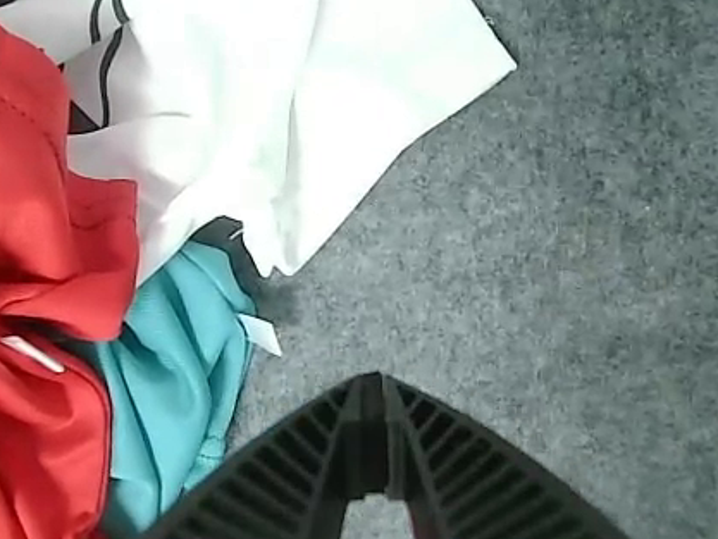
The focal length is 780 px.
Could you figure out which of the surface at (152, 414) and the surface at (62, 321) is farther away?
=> the surface at (152, 414)
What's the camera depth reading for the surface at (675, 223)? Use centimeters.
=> 20.7 cm
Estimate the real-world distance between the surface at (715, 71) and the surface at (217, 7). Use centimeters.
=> 13.1 cm
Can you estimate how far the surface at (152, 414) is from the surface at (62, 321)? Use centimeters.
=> 4.2 cm
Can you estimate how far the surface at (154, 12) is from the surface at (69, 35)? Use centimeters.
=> 2.2 cm
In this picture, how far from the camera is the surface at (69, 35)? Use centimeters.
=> 20.5 cm
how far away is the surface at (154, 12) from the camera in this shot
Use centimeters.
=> 20.3 cm
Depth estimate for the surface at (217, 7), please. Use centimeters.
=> 20.3 cm
